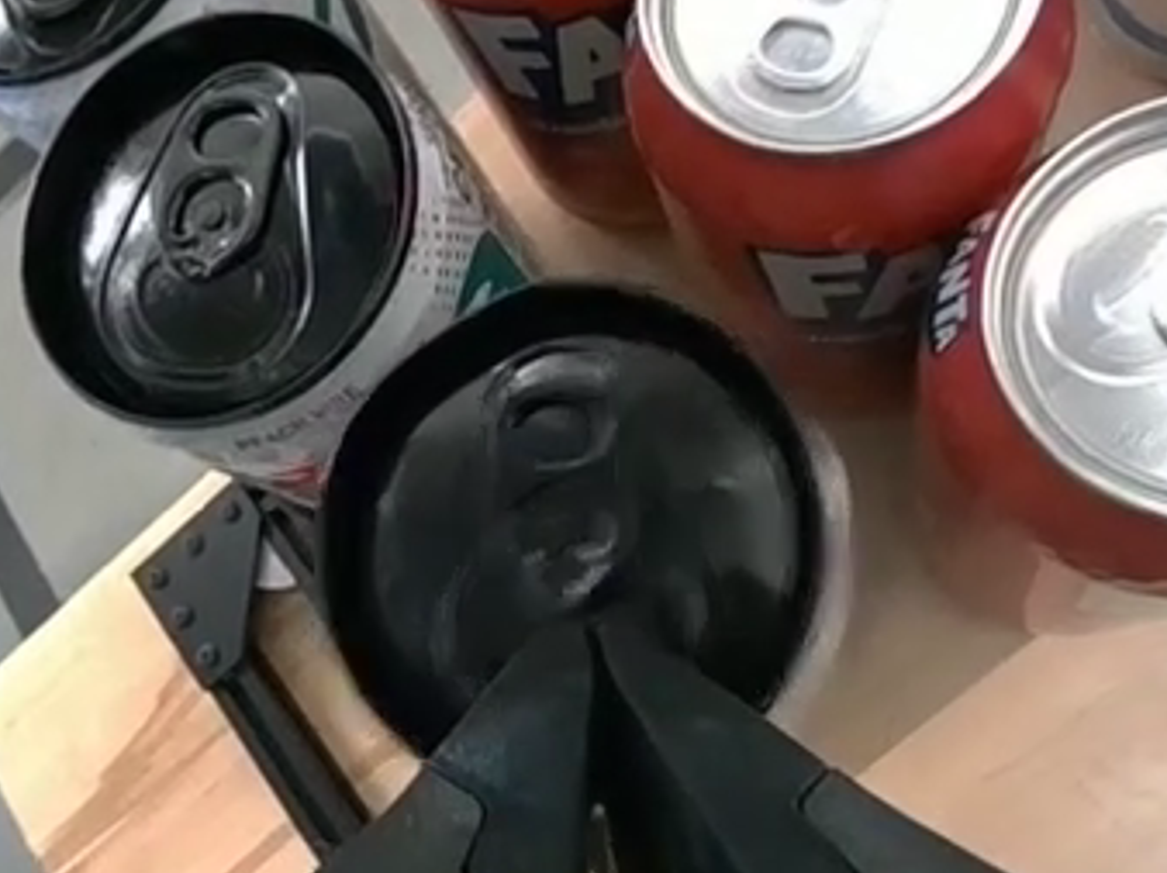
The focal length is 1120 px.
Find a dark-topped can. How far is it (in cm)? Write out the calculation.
Position in the image: (567, 522)
Opposite edges: (323, 537), (813, 477)
Span in the image = √((813 − 323)² + (537 − 477)²) = 494 px
True span ≈ 5.3 cm
Distance = focal length × true span / span in the image = 1120 × 5.3 / 494 = 12.0 cm
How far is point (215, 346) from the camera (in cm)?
13.2
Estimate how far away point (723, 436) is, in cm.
11.6
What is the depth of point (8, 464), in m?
1.54
